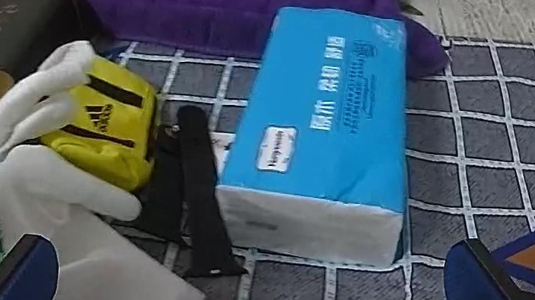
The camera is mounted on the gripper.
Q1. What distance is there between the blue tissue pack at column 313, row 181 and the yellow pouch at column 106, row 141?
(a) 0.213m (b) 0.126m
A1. (b) 0.126m

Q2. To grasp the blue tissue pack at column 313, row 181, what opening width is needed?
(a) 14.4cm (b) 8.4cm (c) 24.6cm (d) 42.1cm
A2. (b) 8.4cm

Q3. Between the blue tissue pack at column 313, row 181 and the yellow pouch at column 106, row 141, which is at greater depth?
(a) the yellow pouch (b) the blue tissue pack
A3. (a) the yellow pouch

